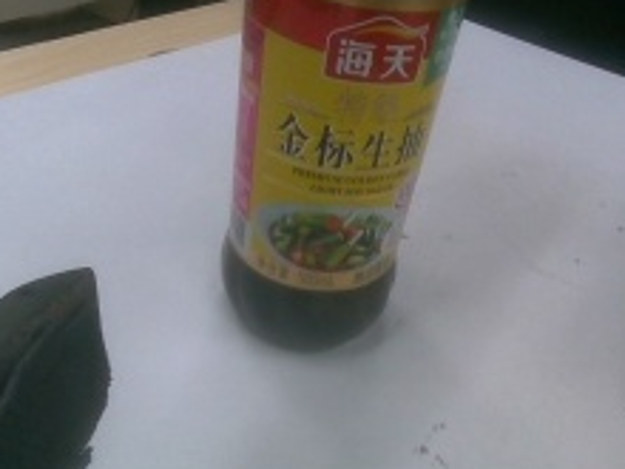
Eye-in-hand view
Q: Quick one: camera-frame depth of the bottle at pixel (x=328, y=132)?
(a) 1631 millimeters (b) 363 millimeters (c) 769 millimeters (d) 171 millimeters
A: (d)
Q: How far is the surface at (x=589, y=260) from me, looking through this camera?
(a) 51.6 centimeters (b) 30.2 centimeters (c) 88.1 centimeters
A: (b)
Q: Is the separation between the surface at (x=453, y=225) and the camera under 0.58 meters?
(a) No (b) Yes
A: (b)
